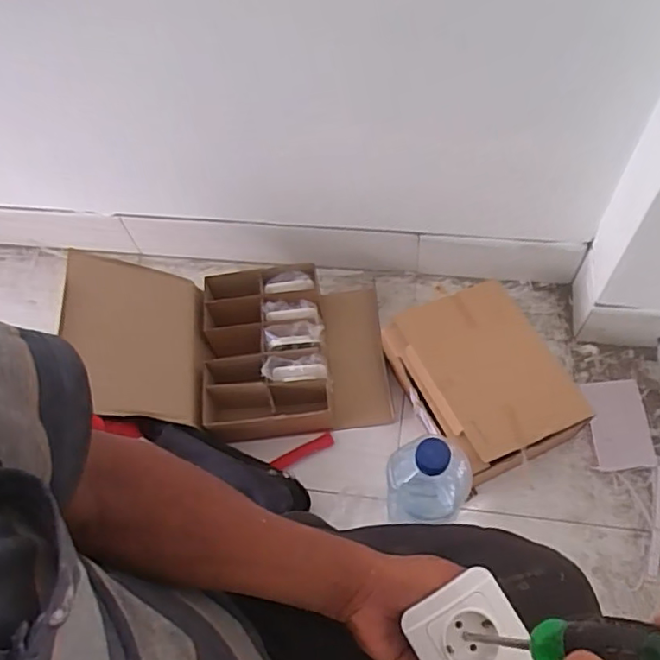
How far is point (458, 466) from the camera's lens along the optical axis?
0.612 meters

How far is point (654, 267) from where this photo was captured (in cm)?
72.2

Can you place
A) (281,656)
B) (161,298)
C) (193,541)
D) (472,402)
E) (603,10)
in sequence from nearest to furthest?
(193,541), (281,656), (603,10), (472,402), (161,298)

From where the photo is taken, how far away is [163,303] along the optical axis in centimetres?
86.0

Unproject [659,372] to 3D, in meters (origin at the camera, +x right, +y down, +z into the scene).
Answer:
(0.494, 0.065, 0.847)

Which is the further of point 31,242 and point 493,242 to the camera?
point 31,242

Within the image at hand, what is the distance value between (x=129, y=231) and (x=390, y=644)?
0.842m

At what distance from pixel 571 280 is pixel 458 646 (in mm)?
713

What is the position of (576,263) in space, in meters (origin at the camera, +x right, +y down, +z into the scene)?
(0.397, -0.105, 0.925)

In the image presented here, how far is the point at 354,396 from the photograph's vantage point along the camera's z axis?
1006 mm

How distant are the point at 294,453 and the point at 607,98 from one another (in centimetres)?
62.5

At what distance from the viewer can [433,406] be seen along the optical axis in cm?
77.8

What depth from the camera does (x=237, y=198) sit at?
933 millimetres

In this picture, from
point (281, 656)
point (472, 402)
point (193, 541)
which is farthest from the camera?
point (472, 402)

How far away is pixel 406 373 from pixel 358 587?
1.436ft

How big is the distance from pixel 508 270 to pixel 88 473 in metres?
0.778

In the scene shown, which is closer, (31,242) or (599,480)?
(599,480)

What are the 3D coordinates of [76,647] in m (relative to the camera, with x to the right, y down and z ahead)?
(-0.107, 0.133, 0.233)

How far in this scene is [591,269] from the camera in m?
0.914

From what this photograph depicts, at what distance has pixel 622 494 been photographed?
79.1cm

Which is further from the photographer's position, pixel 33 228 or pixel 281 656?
pixel 33 228

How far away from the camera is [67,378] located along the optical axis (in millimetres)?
339

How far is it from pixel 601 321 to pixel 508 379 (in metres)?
0.207
